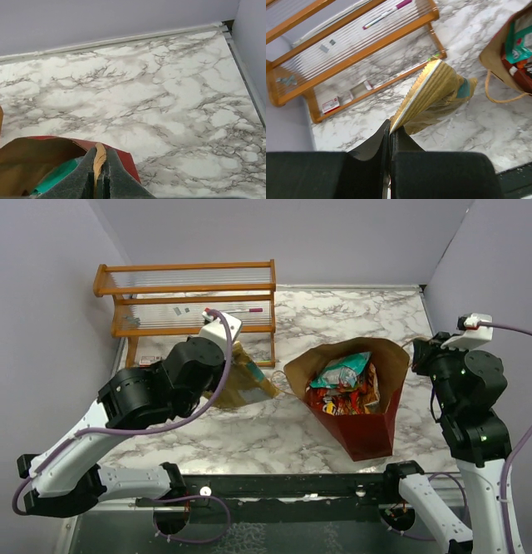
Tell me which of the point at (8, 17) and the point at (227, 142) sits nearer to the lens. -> The point at (227, 142).
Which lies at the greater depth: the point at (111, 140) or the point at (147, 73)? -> The point at (147, 73).
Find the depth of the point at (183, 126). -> 561 mm.
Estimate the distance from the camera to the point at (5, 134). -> 589 mm.
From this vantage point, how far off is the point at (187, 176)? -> 496 mm.
